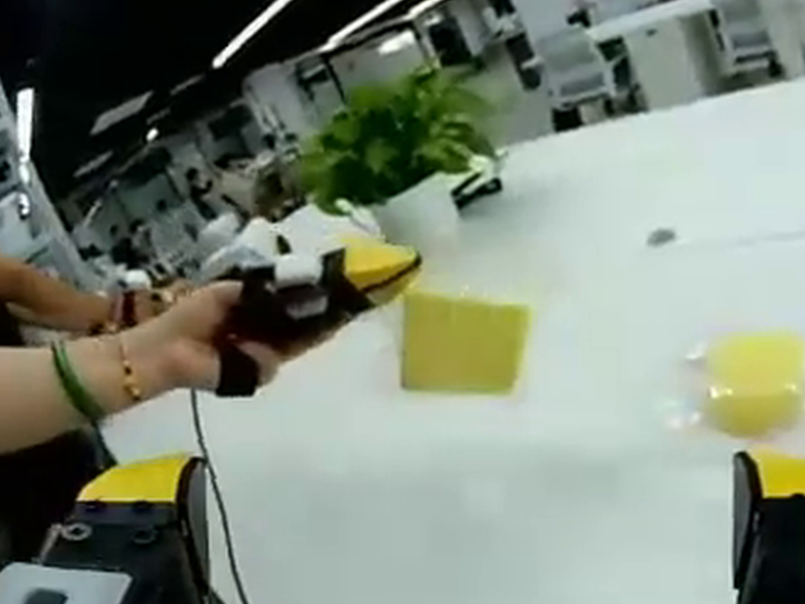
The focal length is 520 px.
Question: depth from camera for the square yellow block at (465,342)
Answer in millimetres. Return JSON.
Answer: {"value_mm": 341}

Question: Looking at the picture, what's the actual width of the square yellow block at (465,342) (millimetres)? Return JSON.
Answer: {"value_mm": 81}

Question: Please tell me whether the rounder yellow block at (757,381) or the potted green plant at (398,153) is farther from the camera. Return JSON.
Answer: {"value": "potted green plant"}

